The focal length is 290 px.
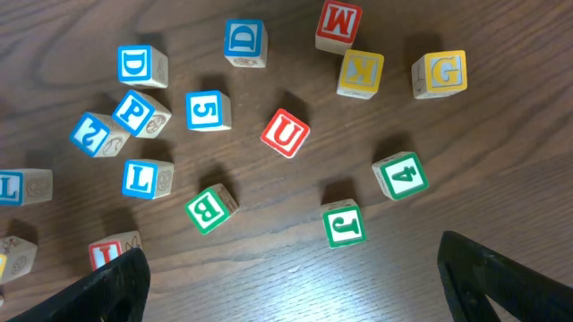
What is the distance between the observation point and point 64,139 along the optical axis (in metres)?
0.285

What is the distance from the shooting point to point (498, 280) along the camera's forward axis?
0.227 ft

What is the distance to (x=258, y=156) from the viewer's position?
0.267 meters

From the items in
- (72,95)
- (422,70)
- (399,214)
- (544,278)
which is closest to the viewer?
(544,278)

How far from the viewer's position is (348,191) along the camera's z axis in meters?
0.260

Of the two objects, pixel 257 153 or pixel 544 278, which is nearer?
pixel 544 278

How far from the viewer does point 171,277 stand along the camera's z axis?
27.8 centimetres

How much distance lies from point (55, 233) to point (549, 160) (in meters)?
0.461

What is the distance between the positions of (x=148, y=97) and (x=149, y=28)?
74 mm

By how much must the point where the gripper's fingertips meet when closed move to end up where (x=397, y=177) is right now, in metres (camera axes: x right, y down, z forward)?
(0.089, -0.021, 0.131)

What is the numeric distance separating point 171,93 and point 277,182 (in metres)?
0.131

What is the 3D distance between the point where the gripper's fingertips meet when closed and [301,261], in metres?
0.181

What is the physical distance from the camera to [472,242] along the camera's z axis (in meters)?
0.081

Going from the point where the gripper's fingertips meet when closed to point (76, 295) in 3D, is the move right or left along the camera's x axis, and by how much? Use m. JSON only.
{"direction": "left", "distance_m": 0.048}

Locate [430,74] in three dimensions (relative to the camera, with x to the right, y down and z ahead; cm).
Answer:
(11.3, -6.5, 22.2)

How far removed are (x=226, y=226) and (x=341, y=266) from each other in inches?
4.37

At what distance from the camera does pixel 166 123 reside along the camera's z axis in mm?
274

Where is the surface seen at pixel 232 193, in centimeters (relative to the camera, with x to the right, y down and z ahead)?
(-4.7, 3.2, 27.0)

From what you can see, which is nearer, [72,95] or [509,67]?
[509,67]

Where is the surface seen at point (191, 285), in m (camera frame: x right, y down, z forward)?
(-0.088, 0.121, 0.276)

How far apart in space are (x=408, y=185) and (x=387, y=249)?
69mm

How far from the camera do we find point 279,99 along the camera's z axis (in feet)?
0.866

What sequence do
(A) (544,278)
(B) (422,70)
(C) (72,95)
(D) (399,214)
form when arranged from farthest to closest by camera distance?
(C) (72,95)
(D) (399,214)
(B) (422,70)
(A) (544,278)

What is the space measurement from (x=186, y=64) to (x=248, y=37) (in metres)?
0.073

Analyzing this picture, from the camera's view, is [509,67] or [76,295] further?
[509,67]

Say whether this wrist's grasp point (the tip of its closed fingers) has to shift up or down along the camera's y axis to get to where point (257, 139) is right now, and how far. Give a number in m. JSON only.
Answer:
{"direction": "up", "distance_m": 0.053}

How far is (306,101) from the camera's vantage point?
0.859 ft
